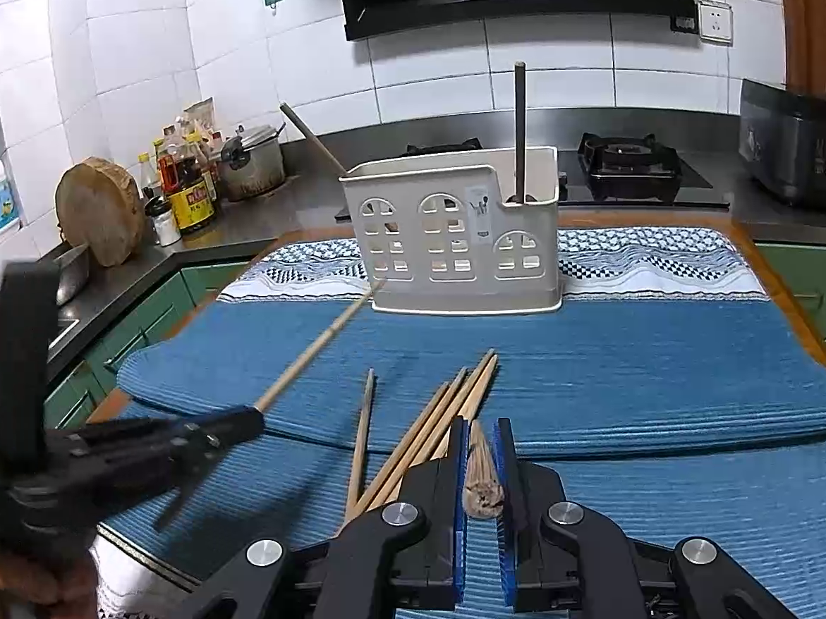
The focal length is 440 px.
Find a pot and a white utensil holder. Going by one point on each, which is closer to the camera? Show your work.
Pot: at (250, 168), depth ≈ 104.4 cm
White utensil holder: at (438, 228), depth ≈ 37.4 cm
Compare the depths: 37.4 < 104.4
Closer: white utensil holder
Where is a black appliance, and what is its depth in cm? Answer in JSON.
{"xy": [806, 149], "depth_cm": 57.4}
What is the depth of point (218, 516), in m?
0.251
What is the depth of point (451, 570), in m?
0.065
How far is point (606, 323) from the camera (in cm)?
37.9
